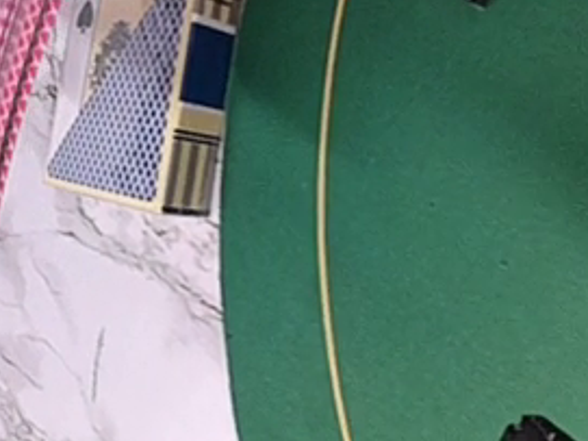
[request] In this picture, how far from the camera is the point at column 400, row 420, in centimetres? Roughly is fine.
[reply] Its depth is about 19 cm.
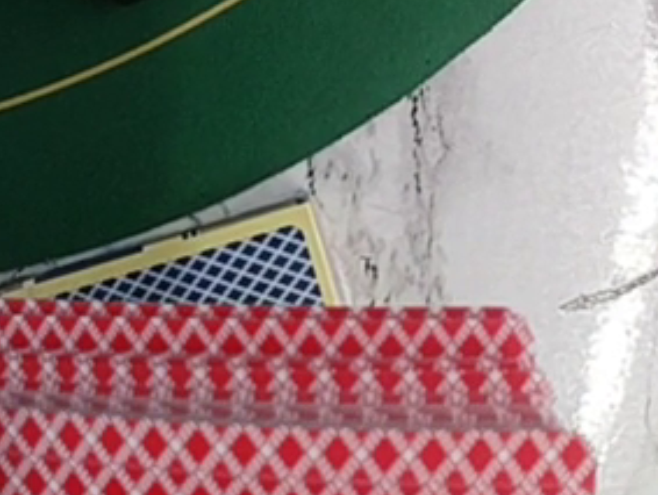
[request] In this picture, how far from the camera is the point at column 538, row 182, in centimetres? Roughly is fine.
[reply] Its depth is about 17 cm.
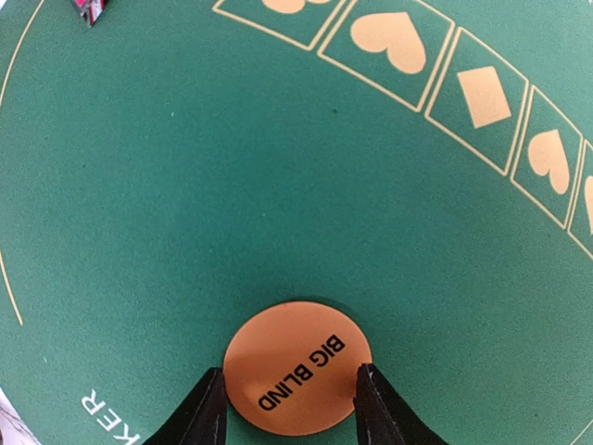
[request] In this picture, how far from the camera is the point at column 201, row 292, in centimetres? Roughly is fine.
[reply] Its depth is about 10 cm.
